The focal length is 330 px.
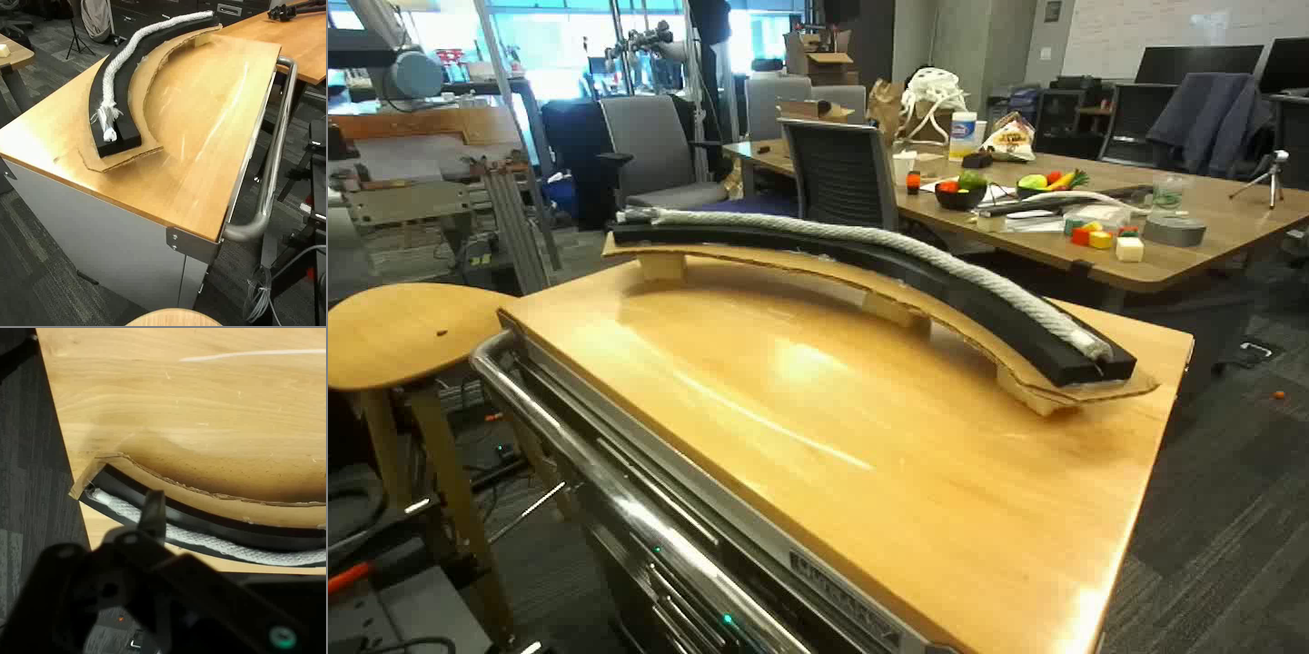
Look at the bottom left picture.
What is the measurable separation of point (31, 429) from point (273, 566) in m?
1.289

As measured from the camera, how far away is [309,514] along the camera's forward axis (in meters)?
0.501

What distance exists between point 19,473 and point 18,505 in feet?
0.661

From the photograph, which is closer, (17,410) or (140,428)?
(140,428)

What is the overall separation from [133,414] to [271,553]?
0.301 meters

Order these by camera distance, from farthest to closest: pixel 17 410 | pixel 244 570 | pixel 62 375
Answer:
pixel 17 410 > pixel 244 570 > pixel 62 375

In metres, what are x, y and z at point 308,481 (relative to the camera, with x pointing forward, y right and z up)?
(0.494, 0.226, 0.015)

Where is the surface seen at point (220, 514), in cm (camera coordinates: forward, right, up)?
(50.4, 8.8, -3.6)

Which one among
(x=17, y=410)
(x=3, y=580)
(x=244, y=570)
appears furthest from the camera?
(x=3, y=580)

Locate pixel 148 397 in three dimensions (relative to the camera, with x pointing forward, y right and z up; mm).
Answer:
(466, -19, 129)

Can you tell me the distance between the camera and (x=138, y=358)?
0.439 metres

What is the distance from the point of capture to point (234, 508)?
0.495 meters

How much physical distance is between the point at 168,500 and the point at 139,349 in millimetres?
206

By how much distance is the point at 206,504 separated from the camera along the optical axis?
49.4cm

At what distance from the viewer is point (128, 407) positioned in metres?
0.481

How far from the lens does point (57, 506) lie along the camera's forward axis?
1768 millimetres

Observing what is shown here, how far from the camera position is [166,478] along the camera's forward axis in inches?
18.91

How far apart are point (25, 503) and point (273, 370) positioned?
1616 mm

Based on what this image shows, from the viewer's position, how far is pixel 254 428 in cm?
46.2

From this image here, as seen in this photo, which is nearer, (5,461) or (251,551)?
(251,551)

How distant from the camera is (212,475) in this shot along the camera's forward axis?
20.43 inches

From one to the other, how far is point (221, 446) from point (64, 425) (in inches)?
9.18
